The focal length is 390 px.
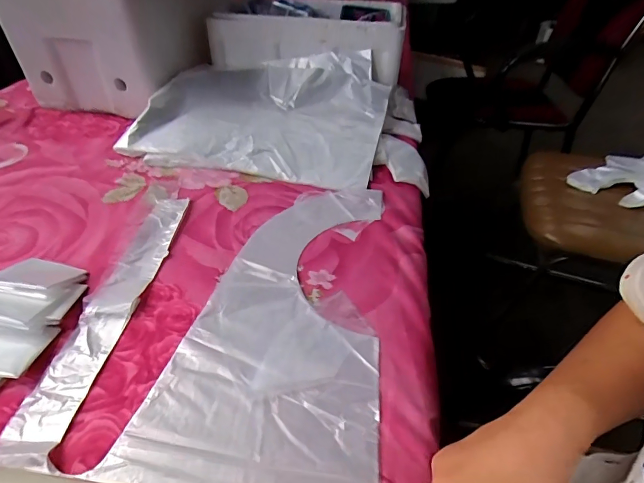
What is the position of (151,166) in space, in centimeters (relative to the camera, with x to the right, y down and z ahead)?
(-27.2, -11.9, 61.2)

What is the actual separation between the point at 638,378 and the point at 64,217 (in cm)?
63.3

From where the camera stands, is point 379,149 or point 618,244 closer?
point 379,149

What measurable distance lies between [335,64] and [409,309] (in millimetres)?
548

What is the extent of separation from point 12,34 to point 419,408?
85.3cm

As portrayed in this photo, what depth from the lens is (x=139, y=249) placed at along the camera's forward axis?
47.2cm

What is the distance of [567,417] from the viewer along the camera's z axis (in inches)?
10.25

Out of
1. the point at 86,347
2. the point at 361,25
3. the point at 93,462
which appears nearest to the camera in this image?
the point at 93,462

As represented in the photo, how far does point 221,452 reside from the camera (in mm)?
309

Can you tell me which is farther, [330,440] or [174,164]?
[174,164]

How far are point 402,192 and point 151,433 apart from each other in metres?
0.446

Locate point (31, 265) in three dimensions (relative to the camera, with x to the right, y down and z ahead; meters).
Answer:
(-0.325, 0.026, 0.423)

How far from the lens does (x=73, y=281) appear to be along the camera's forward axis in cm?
42.5

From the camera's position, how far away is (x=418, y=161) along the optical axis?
64.8 cm

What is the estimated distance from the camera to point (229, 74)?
726mm

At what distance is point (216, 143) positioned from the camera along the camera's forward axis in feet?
2.046

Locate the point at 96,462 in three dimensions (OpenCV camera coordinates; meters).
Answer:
(-0.176, 0.172, 0.298)

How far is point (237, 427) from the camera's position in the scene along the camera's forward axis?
1.060 feet

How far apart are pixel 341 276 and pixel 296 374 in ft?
0.451

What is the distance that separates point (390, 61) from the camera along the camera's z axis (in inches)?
32.71

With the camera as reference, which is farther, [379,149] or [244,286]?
[379,149]

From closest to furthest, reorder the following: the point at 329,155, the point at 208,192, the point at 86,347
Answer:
the point at 86,347 < the point at 208,192 < the point at 329,155

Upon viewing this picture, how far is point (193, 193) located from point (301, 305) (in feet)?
0.857
